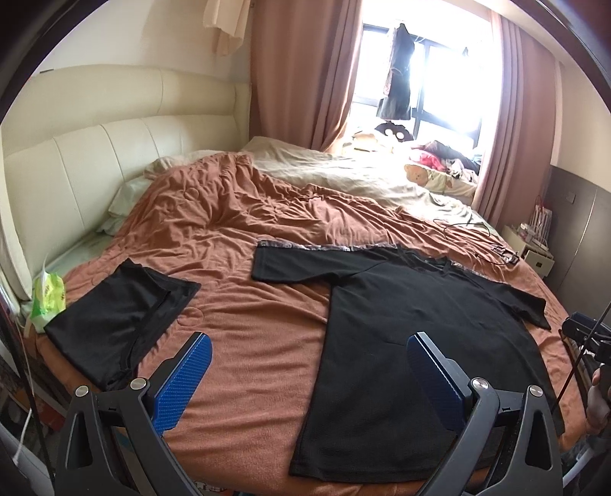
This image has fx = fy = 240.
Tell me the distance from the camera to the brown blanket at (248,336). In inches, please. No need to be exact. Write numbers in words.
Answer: fifteen inches
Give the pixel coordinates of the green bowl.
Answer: no green bowl in this image
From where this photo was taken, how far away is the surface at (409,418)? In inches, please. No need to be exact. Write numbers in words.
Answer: ten inches
